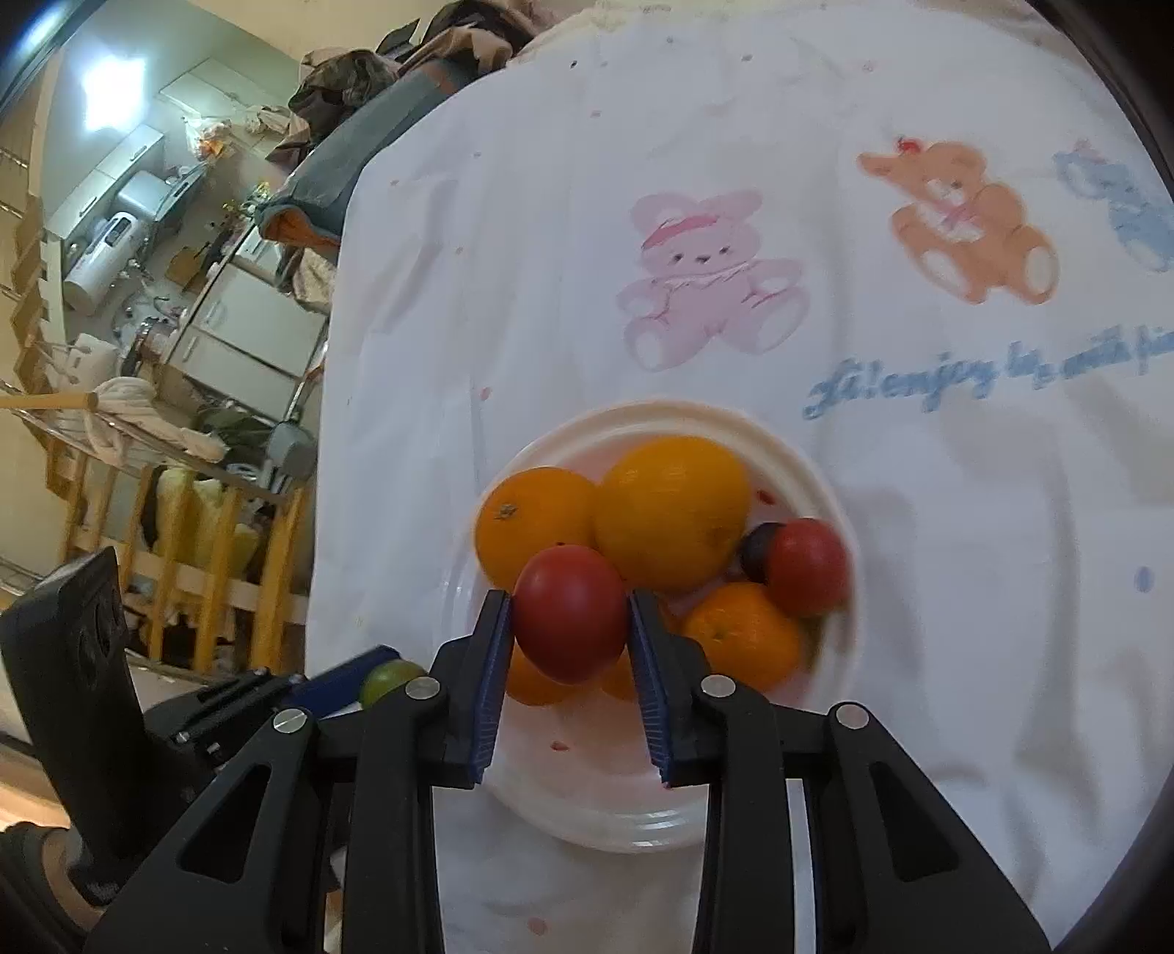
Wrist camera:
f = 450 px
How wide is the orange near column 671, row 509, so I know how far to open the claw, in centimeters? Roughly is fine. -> I'd say 6 cm.
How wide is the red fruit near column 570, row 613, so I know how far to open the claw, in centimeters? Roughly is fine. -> I'd say 3 cm.
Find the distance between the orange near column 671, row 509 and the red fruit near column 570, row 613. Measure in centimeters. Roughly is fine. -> Best guess: 6 cm.
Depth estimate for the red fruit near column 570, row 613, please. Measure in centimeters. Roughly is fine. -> Maybe 11 cm.
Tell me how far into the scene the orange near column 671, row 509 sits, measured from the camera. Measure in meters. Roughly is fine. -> The camera is 0.15 m from the orange near column 671, row 509.
